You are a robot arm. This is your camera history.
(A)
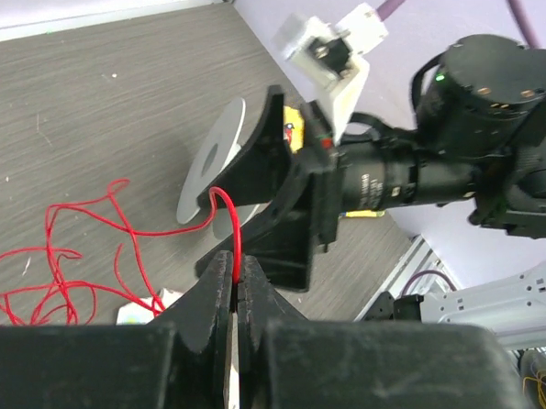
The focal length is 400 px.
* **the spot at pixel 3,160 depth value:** 0.506 m
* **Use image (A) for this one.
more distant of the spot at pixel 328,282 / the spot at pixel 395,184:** The spot at pixel 328,282
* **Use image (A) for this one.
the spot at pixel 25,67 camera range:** 0.578 m
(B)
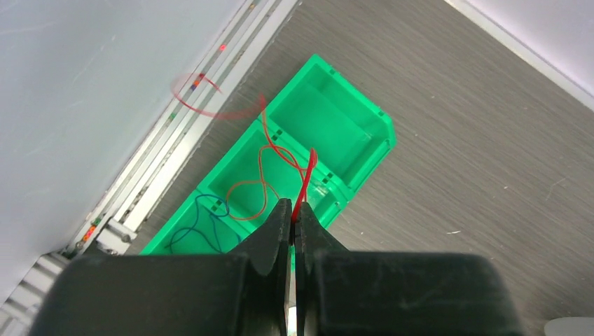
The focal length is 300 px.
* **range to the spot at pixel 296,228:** 0.106 m
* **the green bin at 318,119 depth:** 0.489 m
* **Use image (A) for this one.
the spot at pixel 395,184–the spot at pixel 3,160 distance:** 0.505 m
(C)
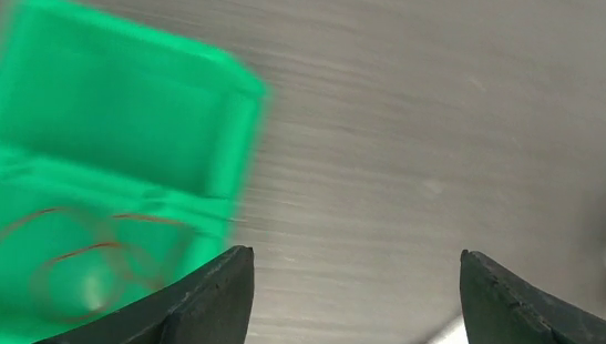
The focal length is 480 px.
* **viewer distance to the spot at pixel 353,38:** 0.478 m
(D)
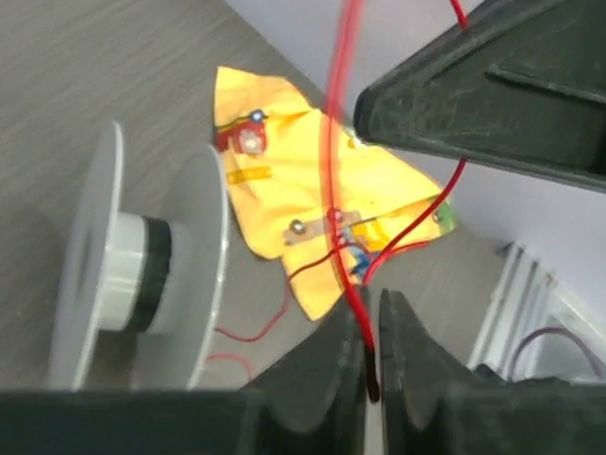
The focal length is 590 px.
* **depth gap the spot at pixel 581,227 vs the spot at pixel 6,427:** 0.695 m
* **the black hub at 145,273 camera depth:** 0.395 m
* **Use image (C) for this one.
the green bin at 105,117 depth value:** 0.434 m
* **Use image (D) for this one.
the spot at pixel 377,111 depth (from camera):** 0.145 m
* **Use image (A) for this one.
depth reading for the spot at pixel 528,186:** 0.276 m
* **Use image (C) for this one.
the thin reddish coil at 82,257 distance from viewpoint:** 0.416 m
